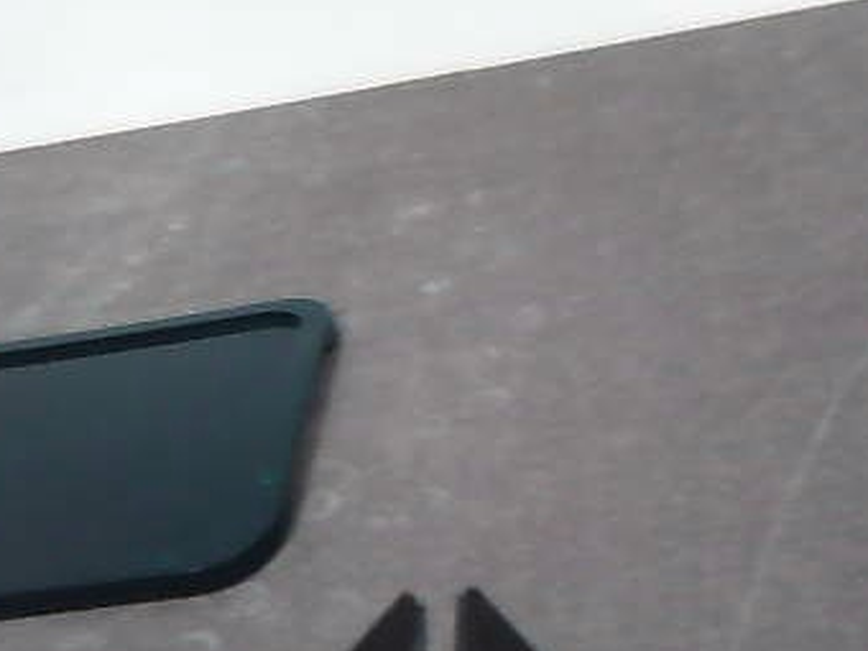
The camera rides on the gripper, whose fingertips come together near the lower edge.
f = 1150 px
(1) The dark tray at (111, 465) sideways from the fingers: how far?
(1) left 11.1 cm (2) right 11.1 cm
Solution: 1
(2) Would moving the gripper 53 cm in its pointing direction leave it still before the dark tray?
(1) Yes (2) No
Solution: 2
